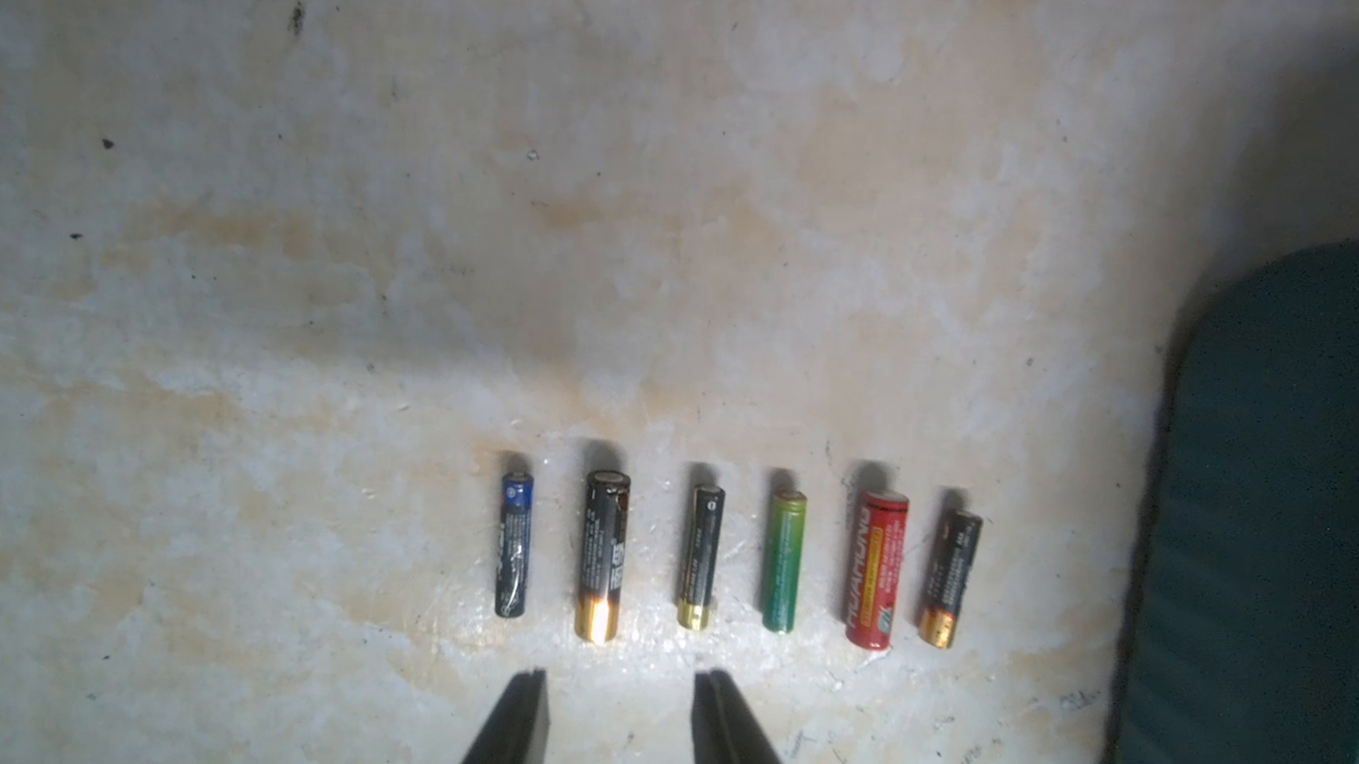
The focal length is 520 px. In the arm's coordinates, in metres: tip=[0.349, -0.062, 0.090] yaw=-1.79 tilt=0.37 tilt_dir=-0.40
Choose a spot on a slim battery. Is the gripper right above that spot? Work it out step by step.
Slim battery: at (514, 529)
Where the gripper would land: (620, 555)
Gap right in the image ~ -0.032 m
Gap up in the image ~ 0.007 m
Image right, in the arm's axes = (cos(yaw), sin(yaw)) = (cos(-1.79), sin(-1.79)) = (-0.217, -0.976)
Image up, in the arm's axes = (-sin(yaw), cos(yaw)) = (0.976, -0.217)
Move = gap right * image right + gap up * image up = -0.032 * (-0.217, -0.976) + 0.007 * (0.976, -0.217) = (0.014, 0.030) m
New position = tip + move = (0.349, -0.062) + (0.014, 0.030) = (0.363, -0.032) m
Length of the move = sqrt(0.014**2 + 0.030**2) = 0.033 m
Lined up (within 0.02 m)? 0.033 >= 0.02, so no
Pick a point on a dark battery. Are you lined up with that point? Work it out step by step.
Dark battery: at (696, 588)
Where the gripper would land: (620, 555)
Gap right in the image ~ 0.023 m
Gap up in the image ~ -0.013 m
Image right, in the arm's axes = (cos(yaw), sin(yaw)) = (cos(-1.79), sin(-1.79)) = (-0.217, -0.976)
Image up, in the arm's axes = (-sin(yaw), cos(yaw)) = (0.976, -0.217)
Move = gap right * image right + gap up * image up = 0.023 * (-0.217, -0.976) + (-0.013) * (0.976, -0.217) = (-0.018, -0.020) m
New position = tip + move = (0.349, -0.062) + (-0.018, -0.020) = (0.331, -0.082) m
Length of the move = sqrt((-0.018)**2 + (-0.020)**2) = 0.027 m
Lined up (within 0.02 m)? 0.027 >= 0.02, so no
